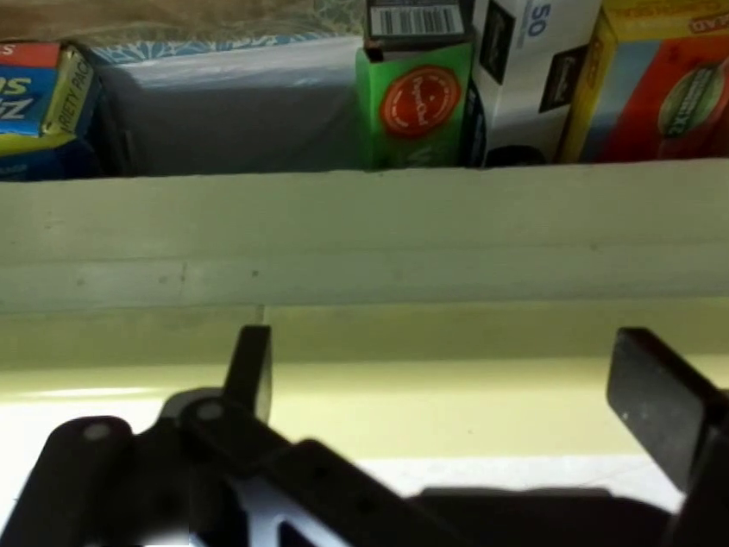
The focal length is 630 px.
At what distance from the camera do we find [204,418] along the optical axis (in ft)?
0.362

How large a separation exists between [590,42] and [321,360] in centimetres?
19.2

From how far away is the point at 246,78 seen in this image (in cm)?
32.9

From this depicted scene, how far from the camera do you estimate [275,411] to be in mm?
184

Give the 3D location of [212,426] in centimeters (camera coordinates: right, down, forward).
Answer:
(-2.7, 2.7, 10.9)

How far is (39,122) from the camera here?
0.272m

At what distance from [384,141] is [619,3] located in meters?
0.112

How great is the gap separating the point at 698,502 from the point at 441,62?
0.726 feet

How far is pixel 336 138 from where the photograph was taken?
14.11 inches

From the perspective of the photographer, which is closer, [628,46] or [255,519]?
[255,519]

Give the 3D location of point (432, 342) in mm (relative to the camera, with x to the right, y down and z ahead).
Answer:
(19, 20, 184)

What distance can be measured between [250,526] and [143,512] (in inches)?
0.95

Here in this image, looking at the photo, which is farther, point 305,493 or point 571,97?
point 571,97

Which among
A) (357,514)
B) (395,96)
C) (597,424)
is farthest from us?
(395,96)

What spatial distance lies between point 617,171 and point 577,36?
5.9cm

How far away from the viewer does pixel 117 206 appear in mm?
241

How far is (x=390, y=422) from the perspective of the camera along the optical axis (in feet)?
0.629

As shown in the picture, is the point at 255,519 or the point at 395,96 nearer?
the point at 255,519

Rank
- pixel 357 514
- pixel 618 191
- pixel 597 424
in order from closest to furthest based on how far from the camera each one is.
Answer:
pixel 357 514 → pixel 597 424 → pixel 618 191

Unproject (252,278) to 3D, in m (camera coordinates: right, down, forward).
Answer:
(-0.037, 0.002, 0.207)

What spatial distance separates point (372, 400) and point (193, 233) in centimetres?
9.4

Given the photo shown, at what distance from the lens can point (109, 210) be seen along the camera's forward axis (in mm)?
239

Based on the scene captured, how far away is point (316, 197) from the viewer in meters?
0.247
